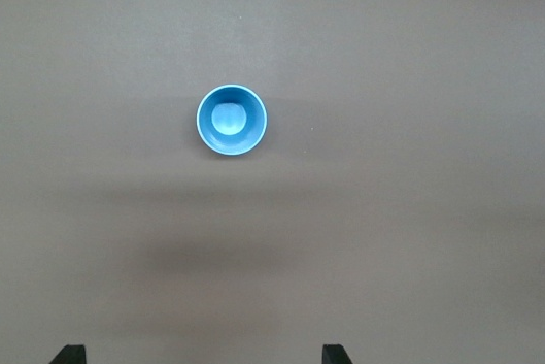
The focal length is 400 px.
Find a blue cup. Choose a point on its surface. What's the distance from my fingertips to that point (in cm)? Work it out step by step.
Where the fingertips would meet: at (205, 353), depth: about 16.4 cm
Blue cup: at (231, 120), depth: about 55.4 cm
Forward = object depth - fingertip depth = 55.4 - 16.4 = 39.0 cm
Right of the fingertips: about 1.1 cm
Down from the fingertips: about -17.6 cm
Total distance = sqrt(forward^2 + right^2 + down^2) = sqrt(39.0^2 + 1.1^2 + (-17.6)^2) = 42.8 cm
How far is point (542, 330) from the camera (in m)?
0.660
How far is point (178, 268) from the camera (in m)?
0.604
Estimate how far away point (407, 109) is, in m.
0.562
